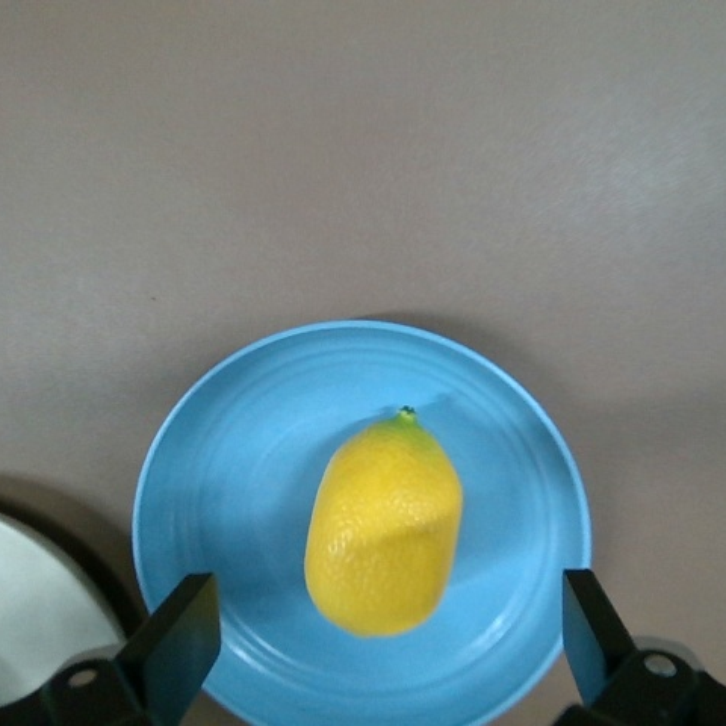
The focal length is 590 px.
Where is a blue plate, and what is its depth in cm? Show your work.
Location: (239, 454)
Endpoints: (133, 523), (589, 523)
Span in pixels = 589 - 133 = 456 px
True span ≈ 19.4 cm
Depth = focal length · true span / span in pixels = 590 · 19.4 / 456 = 25.1 cm
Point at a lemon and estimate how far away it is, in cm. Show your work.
Location: (381, 545)
Endpoints: (364, 636), (406, 407)
Span in pixels = √((406 - 364)² + (636 - 407)²) = 233 px
True span ≈ 8.8 cm
Depth = focal length · true span / span in pixels = 590 · 8.8 / 233 = 22.3 cm
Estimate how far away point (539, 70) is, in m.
0.246
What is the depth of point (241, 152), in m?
0.254
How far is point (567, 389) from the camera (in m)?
0.264
